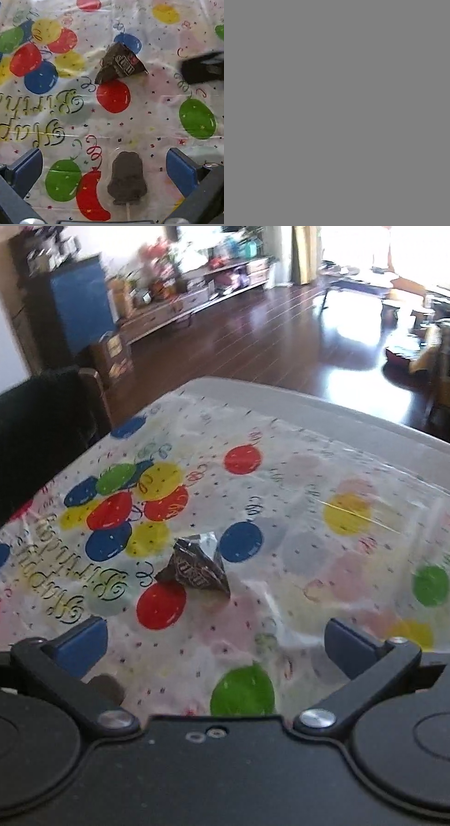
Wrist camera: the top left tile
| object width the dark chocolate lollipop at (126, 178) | 3.3 cm |
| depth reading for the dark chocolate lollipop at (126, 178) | 23.1 cm |
